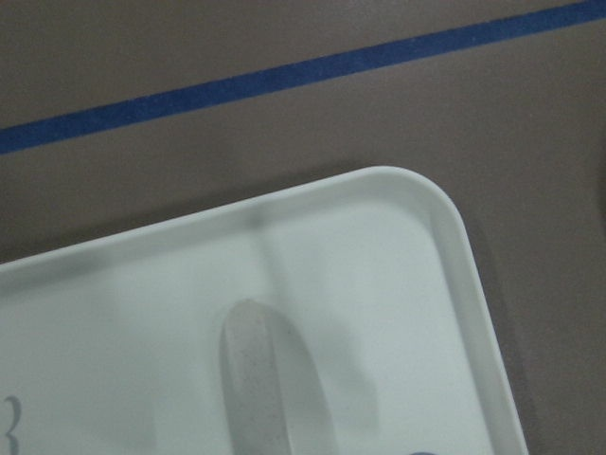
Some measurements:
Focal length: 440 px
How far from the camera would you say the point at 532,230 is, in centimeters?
18.8 cm.
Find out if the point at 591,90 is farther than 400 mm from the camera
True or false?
False.
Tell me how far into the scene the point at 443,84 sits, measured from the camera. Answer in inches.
7.4 in.
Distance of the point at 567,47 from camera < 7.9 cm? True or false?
False.
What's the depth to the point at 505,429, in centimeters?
18.1 cm.
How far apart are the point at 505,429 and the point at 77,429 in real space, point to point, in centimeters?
16.9 cm.
